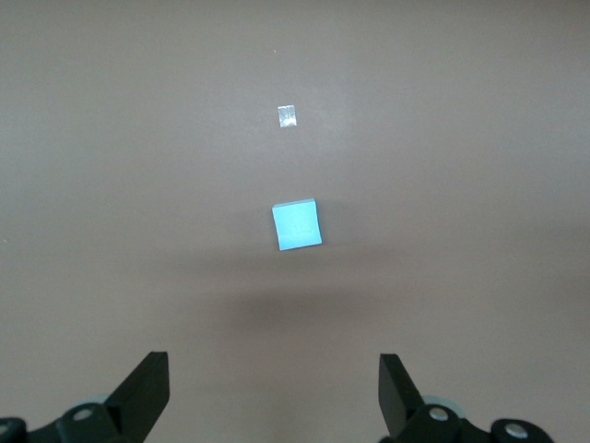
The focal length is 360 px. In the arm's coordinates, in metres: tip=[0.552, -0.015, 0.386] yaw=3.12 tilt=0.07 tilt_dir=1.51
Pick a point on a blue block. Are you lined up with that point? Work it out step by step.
Blue block: pixel (296, 217)
Going straight down, the gripper lands at: (291, 231)
Gap right in the picture ≈ 0.009 m
Gap up in the picture ≈ 0.020 m
Picture right, in the arm's axes = (cos(yaw), sin(yaw)) = (cos(3.12), sin(3.12)) = (-1.000, 0.022)
Picture up, in the arm's axes = (-sin(yaw), cos(yaw)) = (-0.022, -1.000)
Move = gap right × picture right + gap up × picture up = 0.009 × (-1.000, 0.022) + 0.020 × (-0.022, -1.000) = (-0.009, -0.020) m
Target = tip + move = (0.552, -0.015) + (-0.009, -0.020) = (0.543, -0.035) m
Distance to move = √((-0.009)² + (-0.020)²) = 0.022 m
Lined up (within 0.02 m)? 0.022 ≥ 0.02, so no
